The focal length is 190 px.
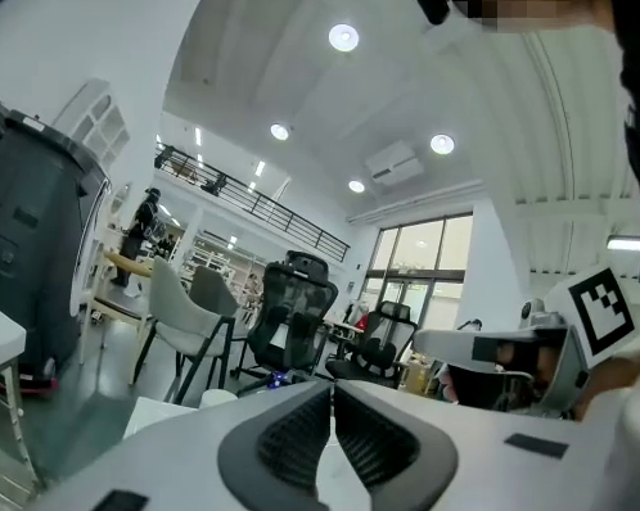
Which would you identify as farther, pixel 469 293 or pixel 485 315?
pixel 469 293

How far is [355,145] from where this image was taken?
5352mm

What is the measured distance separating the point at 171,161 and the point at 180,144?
1.028 m

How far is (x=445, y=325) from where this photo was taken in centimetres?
366.5

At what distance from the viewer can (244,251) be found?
21.528ft

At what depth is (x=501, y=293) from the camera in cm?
268.6

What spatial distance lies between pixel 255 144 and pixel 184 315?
6714 millimetres

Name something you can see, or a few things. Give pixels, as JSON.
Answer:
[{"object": "cup", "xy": [219, 398]}]

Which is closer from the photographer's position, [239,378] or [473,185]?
[239,378]

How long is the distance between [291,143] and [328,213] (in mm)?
2771

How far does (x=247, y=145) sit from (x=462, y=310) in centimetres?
744.1

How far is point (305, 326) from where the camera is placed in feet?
4.176

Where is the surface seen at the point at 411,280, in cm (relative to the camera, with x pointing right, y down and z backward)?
(250.3, 64.5, -494.7)

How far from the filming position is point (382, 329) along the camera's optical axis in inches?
67.03

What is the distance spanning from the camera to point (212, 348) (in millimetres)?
839

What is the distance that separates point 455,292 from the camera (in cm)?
384.0

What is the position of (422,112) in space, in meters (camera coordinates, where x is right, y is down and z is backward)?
(2.213, -3.293, -3.629)

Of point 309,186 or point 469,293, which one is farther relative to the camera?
point 309,186
